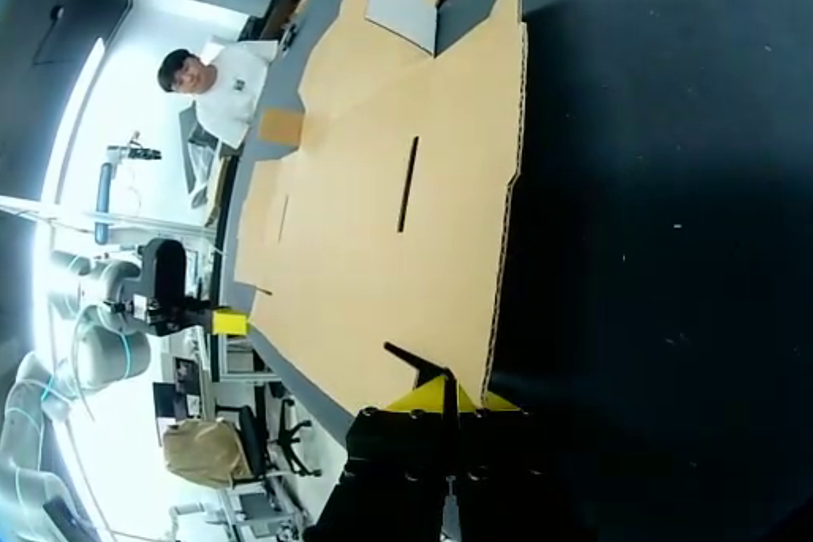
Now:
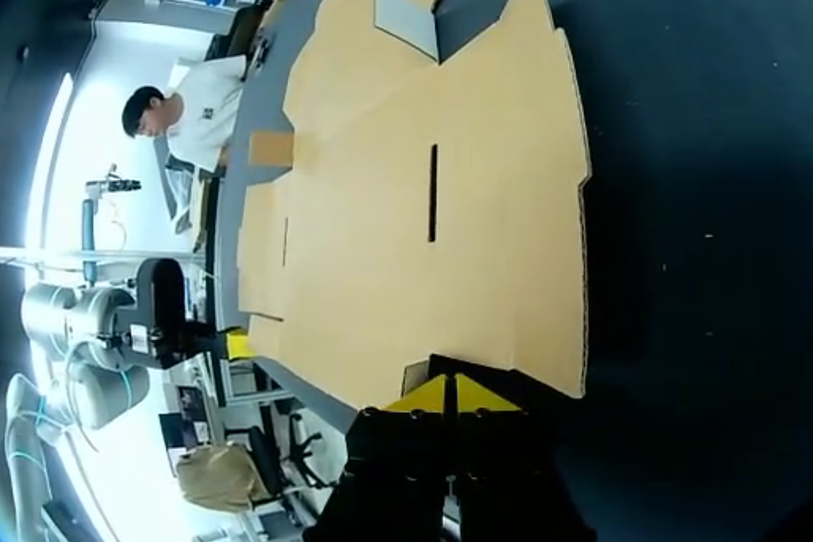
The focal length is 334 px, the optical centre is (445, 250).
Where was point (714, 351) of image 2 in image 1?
[677, 366]
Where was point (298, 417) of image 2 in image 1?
[290, 403]
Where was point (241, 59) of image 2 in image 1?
[273, 43]
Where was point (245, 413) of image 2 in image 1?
[239, 391]
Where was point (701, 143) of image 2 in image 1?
[680, 132]
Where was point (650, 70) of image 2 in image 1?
[633, 58]
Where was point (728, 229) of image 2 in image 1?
[704, 227]
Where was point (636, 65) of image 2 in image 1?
[619, 53]
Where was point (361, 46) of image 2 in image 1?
[373, 35]
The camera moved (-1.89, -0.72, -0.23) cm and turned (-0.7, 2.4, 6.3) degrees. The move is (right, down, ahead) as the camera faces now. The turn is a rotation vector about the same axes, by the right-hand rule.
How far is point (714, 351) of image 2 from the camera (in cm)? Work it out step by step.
In image 1: (677, 366)
Lens distortion: too large to triangulate
Depth by eye ≈ 6.6 cm
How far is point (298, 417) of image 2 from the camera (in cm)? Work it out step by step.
In image 1: (290, 403)
Lens distortion: too large to triangulate
Depth by eye ≈ 218.1 cm
